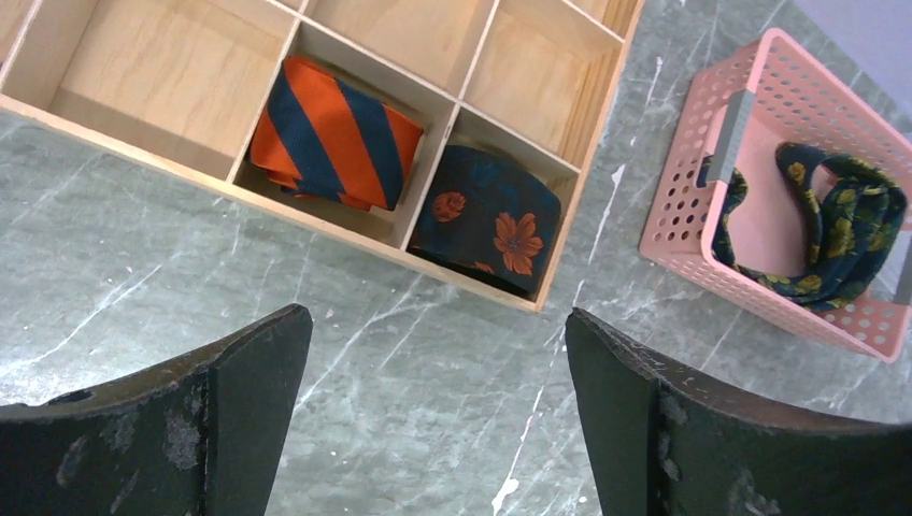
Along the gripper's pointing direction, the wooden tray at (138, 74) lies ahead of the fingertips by 183 mm.
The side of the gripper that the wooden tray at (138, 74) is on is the left.
